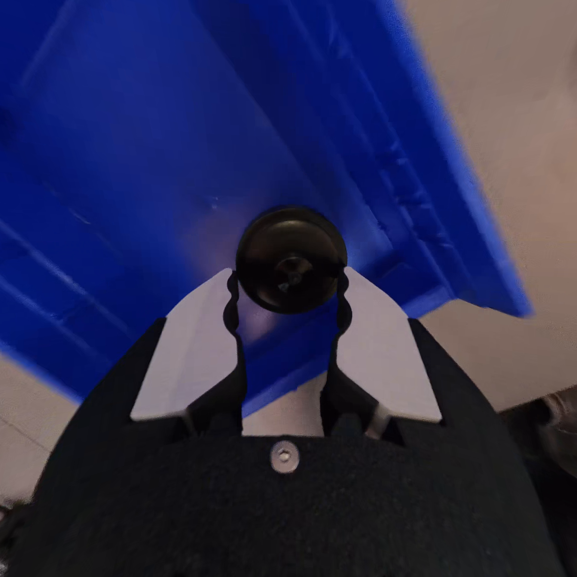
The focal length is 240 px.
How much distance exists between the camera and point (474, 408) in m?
0.062

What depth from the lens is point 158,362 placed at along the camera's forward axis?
73 mm

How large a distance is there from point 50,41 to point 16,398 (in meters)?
0.347

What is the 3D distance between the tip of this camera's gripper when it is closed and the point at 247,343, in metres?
0.120

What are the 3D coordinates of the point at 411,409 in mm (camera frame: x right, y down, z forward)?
(31, 31, 61)

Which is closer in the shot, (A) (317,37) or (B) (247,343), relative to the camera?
(A) (317,37)

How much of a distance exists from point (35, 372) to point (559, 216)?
0.359 metres

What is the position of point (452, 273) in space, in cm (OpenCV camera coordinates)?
(9.4, -0.9, 13.9)

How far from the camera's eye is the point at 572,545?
0.270m

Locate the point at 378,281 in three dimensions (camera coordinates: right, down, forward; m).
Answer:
(0.077, -0.006, 0.206)

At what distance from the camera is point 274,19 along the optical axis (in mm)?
125

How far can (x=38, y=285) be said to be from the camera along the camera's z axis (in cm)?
14.5

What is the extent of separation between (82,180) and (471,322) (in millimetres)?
344

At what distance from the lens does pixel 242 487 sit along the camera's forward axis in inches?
1.76

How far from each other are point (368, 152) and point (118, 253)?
0.671ft

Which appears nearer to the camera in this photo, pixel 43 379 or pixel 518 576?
pixel 518 576

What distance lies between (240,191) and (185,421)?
0.530ft

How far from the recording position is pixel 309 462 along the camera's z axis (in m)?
0.048

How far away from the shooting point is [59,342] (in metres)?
0.140

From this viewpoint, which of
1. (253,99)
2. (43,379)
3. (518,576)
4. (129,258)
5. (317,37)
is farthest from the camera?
(129,258)

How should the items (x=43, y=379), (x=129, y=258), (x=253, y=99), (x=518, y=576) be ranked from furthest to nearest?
(x=129, y=258)
(x=253, y=99)
(x=43, y=379)
(x=518, y=576)

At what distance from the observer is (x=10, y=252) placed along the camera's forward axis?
143mm

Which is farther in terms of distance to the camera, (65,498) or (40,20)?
(40,20)

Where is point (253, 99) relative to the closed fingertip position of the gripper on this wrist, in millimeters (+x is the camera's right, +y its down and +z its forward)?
(-22, -115, 16)

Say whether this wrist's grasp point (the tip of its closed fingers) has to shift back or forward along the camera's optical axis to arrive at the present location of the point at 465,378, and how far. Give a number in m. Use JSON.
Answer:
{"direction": "back", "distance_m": 0.074}

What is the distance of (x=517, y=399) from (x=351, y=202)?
27.8 centimetres

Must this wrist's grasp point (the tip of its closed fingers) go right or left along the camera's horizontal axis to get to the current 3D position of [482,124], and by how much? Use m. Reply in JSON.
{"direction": "right", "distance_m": 0.132}
